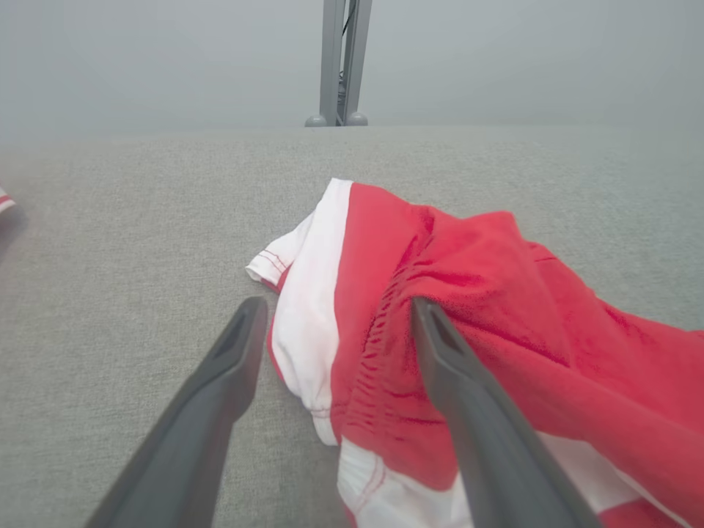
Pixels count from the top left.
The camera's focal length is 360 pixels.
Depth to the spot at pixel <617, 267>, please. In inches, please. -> 10 inches.
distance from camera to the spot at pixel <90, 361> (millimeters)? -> 179 millimeters.
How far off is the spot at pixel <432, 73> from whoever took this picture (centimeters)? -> 64 centimeters.
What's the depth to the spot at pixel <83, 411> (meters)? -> 0.16 meters.
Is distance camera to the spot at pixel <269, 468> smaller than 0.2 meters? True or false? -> True.
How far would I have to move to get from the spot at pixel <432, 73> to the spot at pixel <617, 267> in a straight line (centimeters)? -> 51 centimeters.
